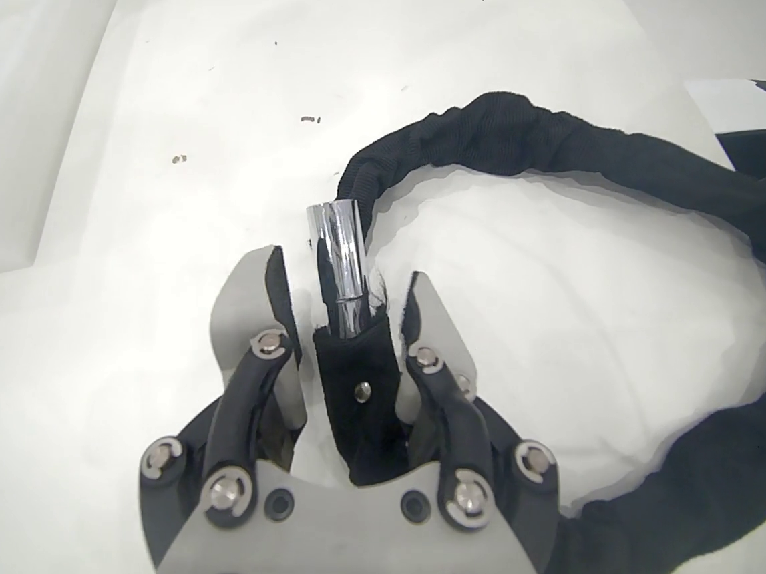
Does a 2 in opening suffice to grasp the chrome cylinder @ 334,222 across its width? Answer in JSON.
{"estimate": true}
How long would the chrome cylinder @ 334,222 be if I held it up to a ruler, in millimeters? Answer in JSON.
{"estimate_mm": 50}
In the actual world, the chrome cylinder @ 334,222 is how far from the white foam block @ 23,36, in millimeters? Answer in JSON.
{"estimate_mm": 274}
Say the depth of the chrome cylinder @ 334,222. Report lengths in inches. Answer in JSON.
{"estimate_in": 4.6}
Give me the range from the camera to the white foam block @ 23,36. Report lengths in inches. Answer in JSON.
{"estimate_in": 7.6}
